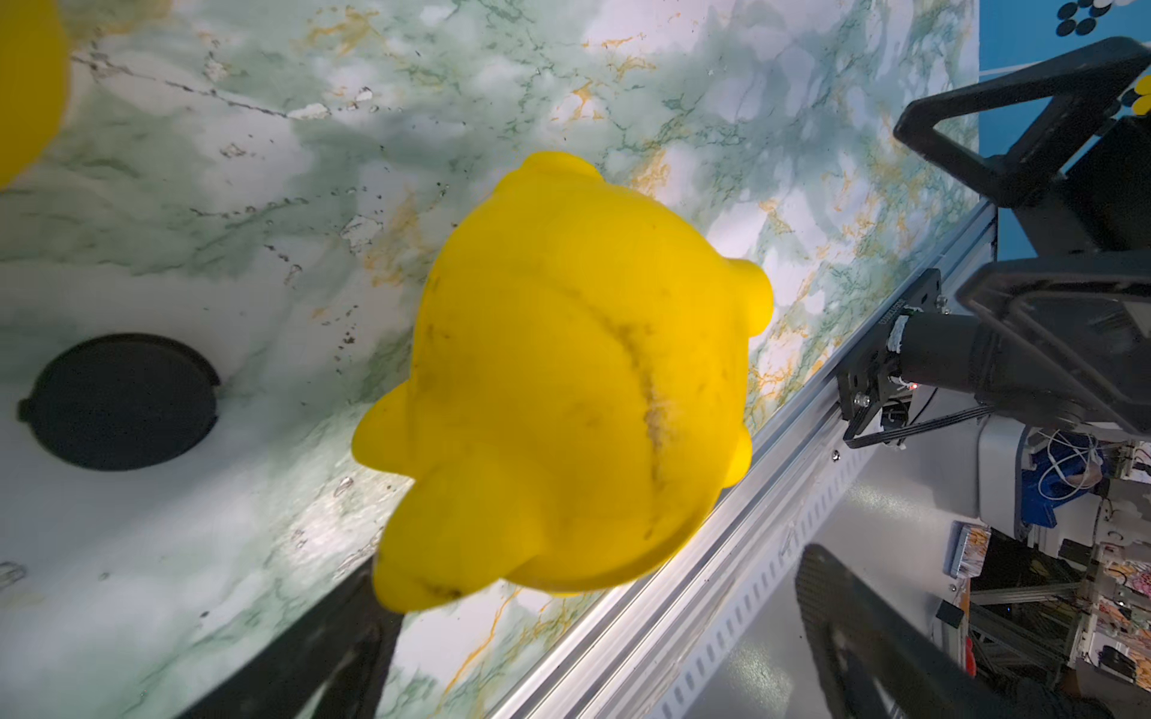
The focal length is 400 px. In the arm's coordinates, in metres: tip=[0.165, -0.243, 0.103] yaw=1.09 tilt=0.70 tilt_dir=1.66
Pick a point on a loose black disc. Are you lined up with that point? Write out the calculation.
Loose black disc: pixel (120, 402)
Going straight down, the gripper lands at: (594, 566)
Offset right in the picture ≈ -0.095 m
Offset up in the picture ≈ 0.033 m
Picture right, in the arm's axes = (cos(yaw), sin(yaw)) = (cos(1.09), sin(1.09)) = (0.462, 0.887)
Picture up, in the arm's axes = (-sin(yaw), cos(yaw)) = (-0.887, 0.462)
Move = offset right × picture right + offset up × picture up = -0.095 × (0.462, 0.887) + 0.033 × (-0.887, 0.462) = (-0.073, -0.069) m
Target = tip + move = (0.165, -0.243) + (-0.073, -0.069) = (0.092, -0.312) m
Length of the move = √((-0.073)² + (-0.069)²) = 0.100 m
Lined up (within 0.02 m)? 0.100 ≥ 0.02, so no
